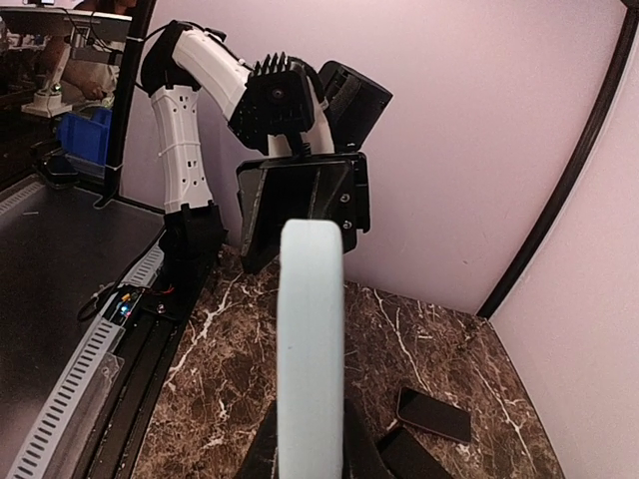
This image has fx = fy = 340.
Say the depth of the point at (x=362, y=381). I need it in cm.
51.1
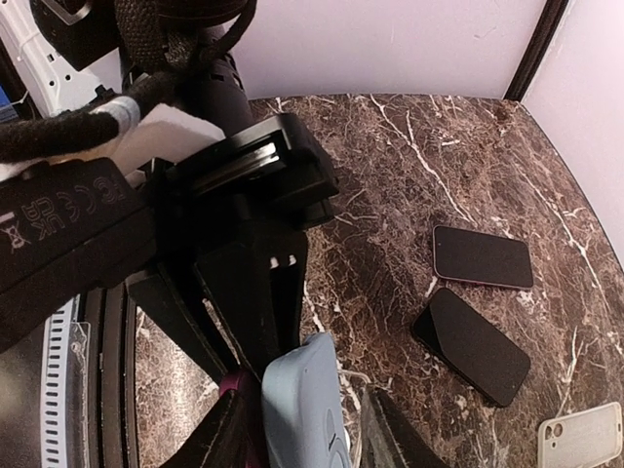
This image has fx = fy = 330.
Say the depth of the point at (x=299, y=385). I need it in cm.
9.5
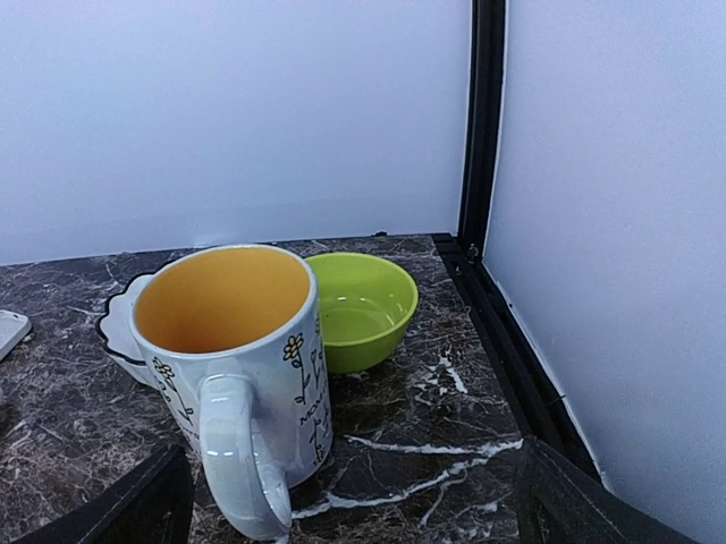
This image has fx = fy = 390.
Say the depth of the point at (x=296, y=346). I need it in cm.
15.2
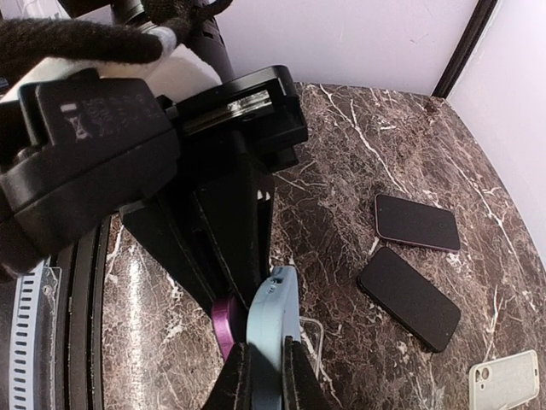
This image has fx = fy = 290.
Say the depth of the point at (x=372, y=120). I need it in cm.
50.1
